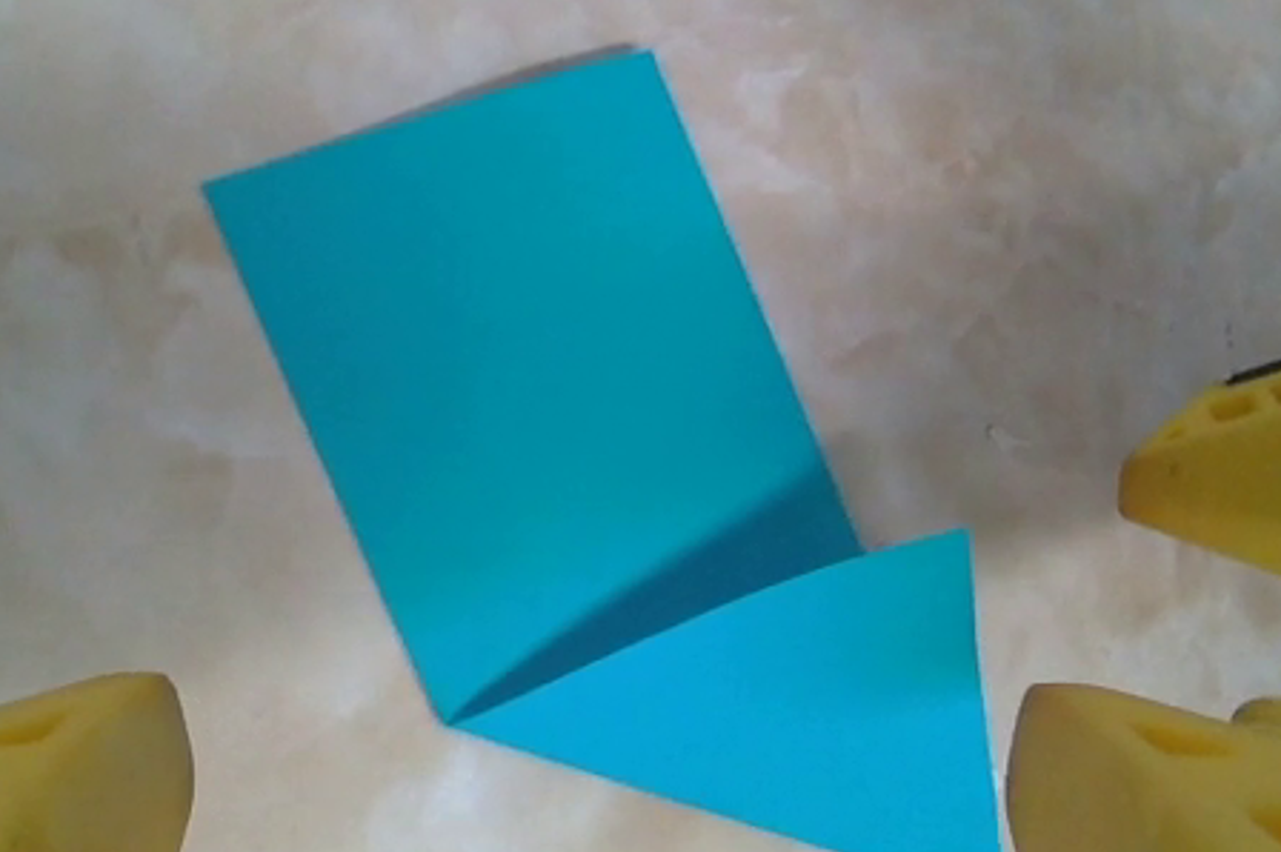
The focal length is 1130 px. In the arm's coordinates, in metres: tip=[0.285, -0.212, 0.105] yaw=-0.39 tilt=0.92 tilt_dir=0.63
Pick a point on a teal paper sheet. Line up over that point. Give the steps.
Teal paper sheet: at (498, 287)
Going straight down, the gripper lands at: (245, 699)
Gap right in the picture ~ 0.039 m
Gap up in the picture ~ 0.071 m
Picture right, in the arm's axes = (cos(yaw), sin(yaw)) = (cos(-0.39), sin(-0.39)) = (0.925, -0.380)
Picture up, in the arm's axes = (-sin(yaw), cos(yaw)) = (0.380, 0.925)
Move = gap right * picture right + gap up * picture up = 0.039 * (0.925, -0.380) + 0.071 * (0.380, 0.925) = (0.063, 0.051) m
Target = tip + move = (0.285, -0.212) + (0.063, 0.051) = (0.348, -0.161) m
Distance to move = sqrt(0.063**2 + 0.051**2) = 0.081 m
Lined up before the move (within 0.02 m)? 0.081 >= 0.02, so no
